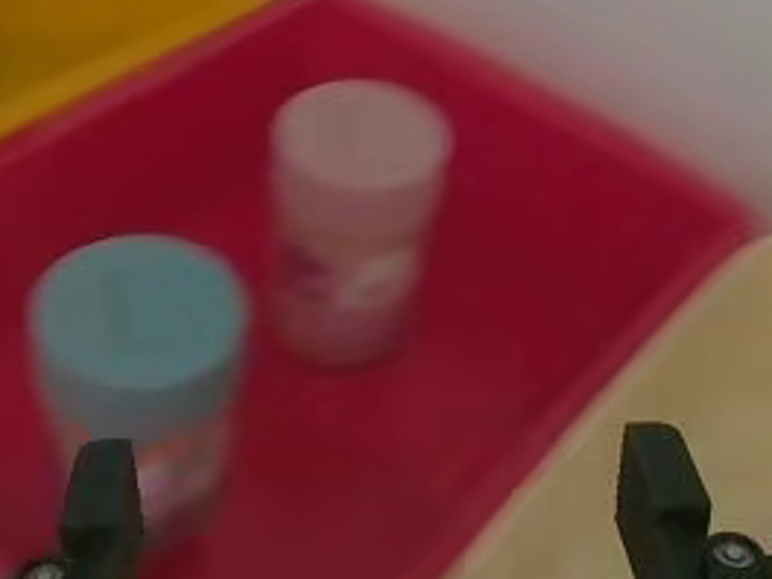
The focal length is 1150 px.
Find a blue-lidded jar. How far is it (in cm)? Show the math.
Location: (138, 317)
Endpoints: (39, 387), (235, 387)
Size in pixels = 235 − 39 = 196 px
True size ≈ 4.8 cm
Depth = focal length × true size / size in pixels = 1150 × 4.8 / 196 = 28.2 cm
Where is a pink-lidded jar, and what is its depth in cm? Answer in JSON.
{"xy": [361, 147], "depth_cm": 34.4}
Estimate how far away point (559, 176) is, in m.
0.409
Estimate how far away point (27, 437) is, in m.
0.362
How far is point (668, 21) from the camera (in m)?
0.396
